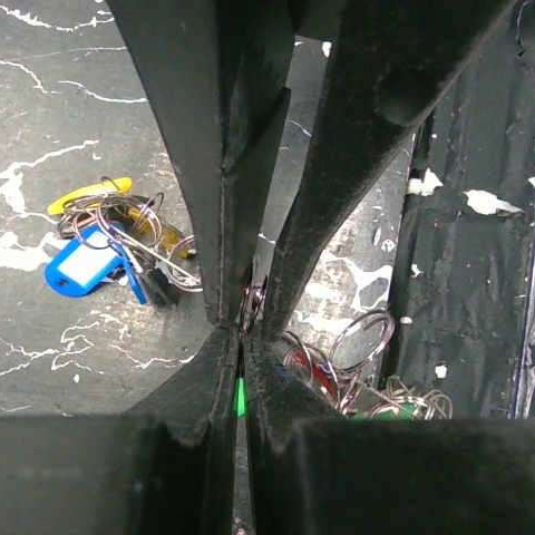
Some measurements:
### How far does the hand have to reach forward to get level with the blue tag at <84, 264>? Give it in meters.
0.063

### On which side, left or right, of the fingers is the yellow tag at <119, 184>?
left

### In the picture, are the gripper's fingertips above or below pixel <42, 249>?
below

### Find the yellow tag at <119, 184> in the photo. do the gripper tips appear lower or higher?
lower

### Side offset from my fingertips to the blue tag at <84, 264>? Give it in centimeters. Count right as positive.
-7.3

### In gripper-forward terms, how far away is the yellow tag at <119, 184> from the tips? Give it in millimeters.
101

